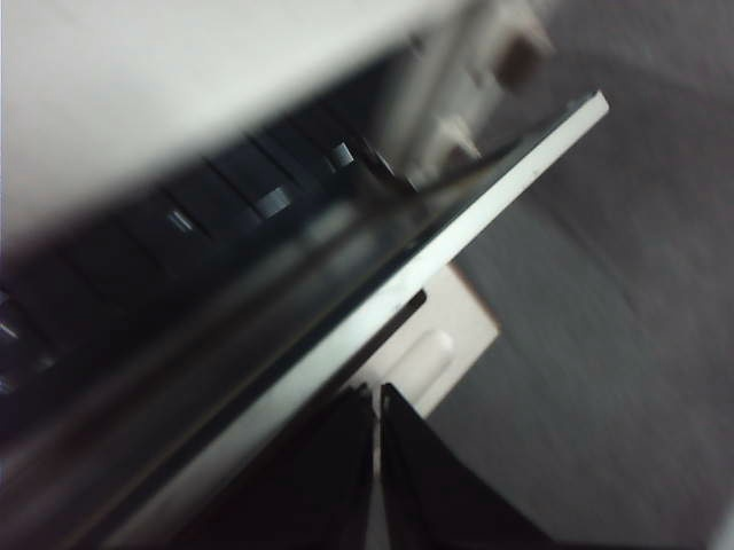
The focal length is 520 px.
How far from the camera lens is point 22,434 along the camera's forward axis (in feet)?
0.58

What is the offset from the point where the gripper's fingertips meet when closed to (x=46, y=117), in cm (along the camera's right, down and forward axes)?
(-8.5, -7.0, 1.1)

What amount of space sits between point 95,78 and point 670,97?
491 mm

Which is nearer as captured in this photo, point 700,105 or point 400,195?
point 400,195

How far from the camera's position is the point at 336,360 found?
0.09 metres

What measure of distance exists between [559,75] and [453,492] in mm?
463

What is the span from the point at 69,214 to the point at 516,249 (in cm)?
29.5

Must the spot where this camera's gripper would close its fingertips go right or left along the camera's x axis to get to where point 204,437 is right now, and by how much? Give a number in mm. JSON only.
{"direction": "left", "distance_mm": 28}

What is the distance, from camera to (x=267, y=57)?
0.531 feet

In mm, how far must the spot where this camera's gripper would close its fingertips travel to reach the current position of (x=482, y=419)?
209

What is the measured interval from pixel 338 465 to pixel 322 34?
5.47 inches

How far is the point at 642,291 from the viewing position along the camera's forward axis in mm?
376

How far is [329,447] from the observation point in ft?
0.29

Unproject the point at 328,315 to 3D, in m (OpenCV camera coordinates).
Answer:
(-0.008, 0.007, 0.093)

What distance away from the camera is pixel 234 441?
0.268 ft

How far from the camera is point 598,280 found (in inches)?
14.66

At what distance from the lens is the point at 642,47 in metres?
0.50

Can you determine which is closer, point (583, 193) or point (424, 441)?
point (424, 441)

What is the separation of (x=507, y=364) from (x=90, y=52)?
0.908 feet

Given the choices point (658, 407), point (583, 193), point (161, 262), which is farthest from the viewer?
point (583, 193)

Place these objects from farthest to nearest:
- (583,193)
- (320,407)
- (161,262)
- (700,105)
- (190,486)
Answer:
(700,105) → (583,193) → (161,262) → (320,407) → (190,486)

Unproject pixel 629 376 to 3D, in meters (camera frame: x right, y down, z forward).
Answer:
(0.167, 0.066, 0.344)

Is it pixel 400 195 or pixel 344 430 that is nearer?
pixel 344 430

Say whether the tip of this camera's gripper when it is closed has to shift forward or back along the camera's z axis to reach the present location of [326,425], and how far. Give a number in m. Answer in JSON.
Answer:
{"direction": "back", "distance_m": 0.026}

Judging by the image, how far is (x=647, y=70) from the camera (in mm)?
486

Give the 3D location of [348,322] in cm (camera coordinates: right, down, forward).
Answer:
(-0.5, 0.8, 9.2)

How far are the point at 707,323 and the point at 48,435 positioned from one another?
0.40 m
